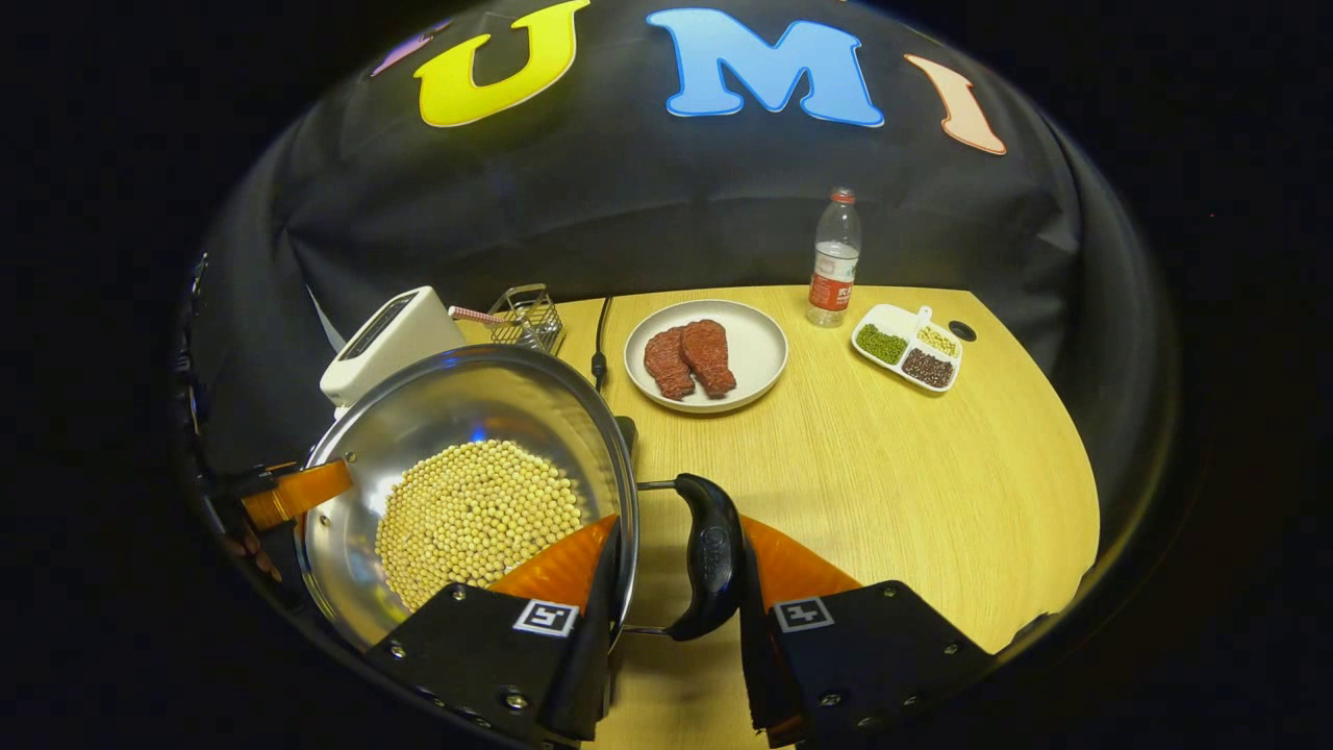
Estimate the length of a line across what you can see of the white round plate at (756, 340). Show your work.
True size ≈ 20.9 cm
Edges: (625, 361), (787, 350)
Size in the image = √((787 - 625)² + (361 - 350)²) = 162 px
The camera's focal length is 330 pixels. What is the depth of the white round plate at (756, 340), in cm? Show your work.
Depth = focal length × true size / size in the image = 330 × 20.9 / 162 = 42.6 cm
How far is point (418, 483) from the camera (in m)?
0.203
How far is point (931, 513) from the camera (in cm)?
23.0
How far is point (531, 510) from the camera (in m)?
0.188
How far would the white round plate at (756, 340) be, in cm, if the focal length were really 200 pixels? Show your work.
Depth = focal length × true size / size in the image = 200 × 20.9 / 162 = 25.8 cm
